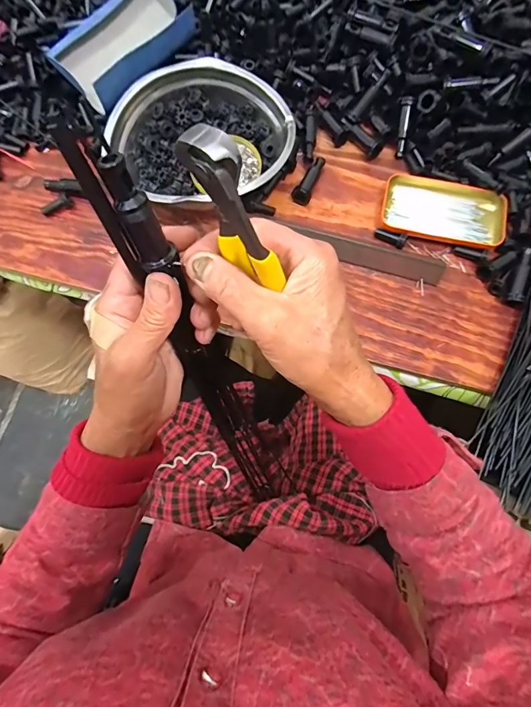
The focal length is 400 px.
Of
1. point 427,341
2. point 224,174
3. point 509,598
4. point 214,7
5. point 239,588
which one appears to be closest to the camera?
point 224,174

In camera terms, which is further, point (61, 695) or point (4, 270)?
point (4, 270)

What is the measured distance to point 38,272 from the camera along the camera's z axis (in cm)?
49.1

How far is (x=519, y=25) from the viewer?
48.3 cm

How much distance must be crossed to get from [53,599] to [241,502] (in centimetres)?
27.6

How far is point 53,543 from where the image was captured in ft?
0.952

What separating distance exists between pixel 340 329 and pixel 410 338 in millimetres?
269

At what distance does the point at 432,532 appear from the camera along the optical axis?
26.2 cm

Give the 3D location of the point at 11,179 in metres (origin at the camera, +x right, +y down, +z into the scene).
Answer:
(-0.333, -0.228, 0.521)

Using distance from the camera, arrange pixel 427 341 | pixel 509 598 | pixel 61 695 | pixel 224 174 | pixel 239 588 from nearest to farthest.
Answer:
1. pixel 224 174
2. pixel 61 695
3. pixel 509 598
4. pixel 239 588
5. pixel 427 341

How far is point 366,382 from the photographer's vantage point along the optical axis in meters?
0.232

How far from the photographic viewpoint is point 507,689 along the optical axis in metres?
0.211

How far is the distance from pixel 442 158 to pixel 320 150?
15.6 centimetres

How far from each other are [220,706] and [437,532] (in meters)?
0.160

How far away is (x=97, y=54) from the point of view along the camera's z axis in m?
0.512

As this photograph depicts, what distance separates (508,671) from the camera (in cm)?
21.9

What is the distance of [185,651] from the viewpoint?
0.777 feet

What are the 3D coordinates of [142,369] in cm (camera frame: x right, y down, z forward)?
(-7.4, 1.0, 24.1)

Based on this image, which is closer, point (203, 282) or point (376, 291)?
point (203, 282)

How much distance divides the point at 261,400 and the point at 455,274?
714mm

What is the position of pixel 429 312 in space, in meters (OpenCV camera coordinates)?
(0.193, -0.048, 0.467)

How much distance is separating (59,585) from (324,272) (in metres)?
0.296
